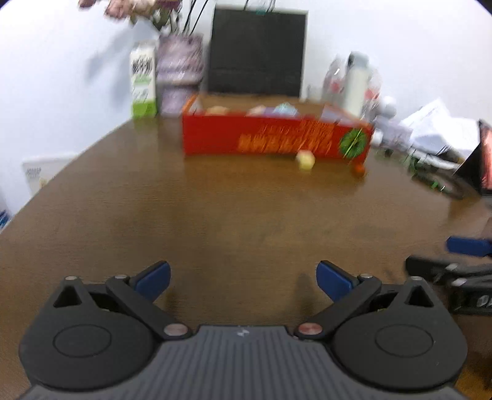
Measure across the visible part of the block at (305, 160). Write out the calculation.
Physical span ≈ 3.1 cm
Endpoints: (295, 160), (315, 160)
Span in the image = 315 − 295 = 20 px
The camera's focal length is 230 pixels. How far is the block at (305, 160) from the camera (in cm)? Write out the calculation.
Distance = focal length × physical span / span in the image = 230 × 3.1 / 20 = 35.6 cm
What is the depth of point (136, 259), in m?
0.172
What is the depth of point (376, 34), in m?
0.517
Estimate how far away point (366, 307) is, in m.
0.073
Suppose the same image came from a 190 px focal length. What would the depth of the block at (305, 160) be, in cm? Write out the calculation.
Distance = focal length × physical span / span in the image = 190 × 3.1 / 20 = 29.4 cm
